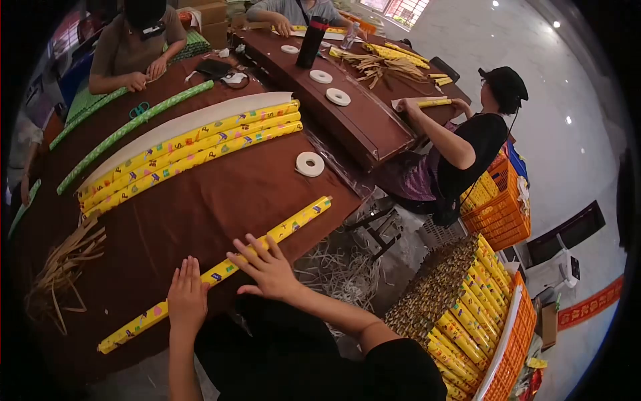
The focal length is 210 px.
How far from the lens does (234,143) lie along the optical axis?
47.9 cm

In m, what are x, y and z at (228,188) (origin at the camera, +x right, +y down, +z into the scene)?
(-0.212, -0.029, 0.444)

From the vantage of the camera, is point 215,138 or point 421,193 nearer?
point 215,138

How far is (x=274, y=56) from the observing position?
0.649 m

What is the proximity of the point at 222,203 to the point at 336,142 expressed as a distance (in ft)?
1.173

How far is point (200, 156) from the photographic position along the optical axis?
431mm

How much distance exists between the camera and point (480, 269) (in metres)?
0.537

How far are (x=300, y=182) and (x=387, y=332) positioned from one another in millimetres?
399

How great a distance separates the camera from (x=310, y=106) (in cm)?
60.3

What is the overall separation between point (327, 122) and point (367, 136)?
0.125 metres

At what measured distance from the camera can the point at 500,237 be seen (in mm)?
1000

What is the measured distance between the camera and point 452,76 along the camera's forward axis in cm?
160.9

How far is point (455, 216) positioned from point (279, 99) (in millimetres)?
967

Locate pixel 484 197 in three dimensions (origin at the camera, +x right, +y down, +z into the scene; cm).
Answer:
(124.9, -2.9, 118.9)

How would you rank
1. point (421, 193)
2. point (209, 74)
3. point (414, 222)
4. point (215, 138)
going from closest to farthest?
point (215, 138) < point (209, 74) < point (421, 193) < point (414, 222)

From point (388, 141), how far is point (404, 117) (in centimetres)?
20.9

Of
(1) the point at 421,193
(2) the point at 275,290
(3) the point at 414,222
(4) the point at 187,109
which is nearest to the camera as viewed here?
(2) the point at 275,290

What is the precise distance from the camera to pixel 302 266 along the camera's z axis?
117.5 centimetres

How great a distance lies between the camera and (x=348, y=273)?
1.240 metres

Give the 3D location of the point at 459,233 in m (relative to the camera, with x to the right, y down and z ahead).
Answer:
(1.086, 0.249, 1.324)

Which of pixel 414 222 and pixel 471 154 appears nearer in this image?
pixel 471 154

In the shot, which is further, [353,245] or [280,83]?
[353,245]

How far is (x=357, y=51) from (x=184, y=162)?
3.573 ft
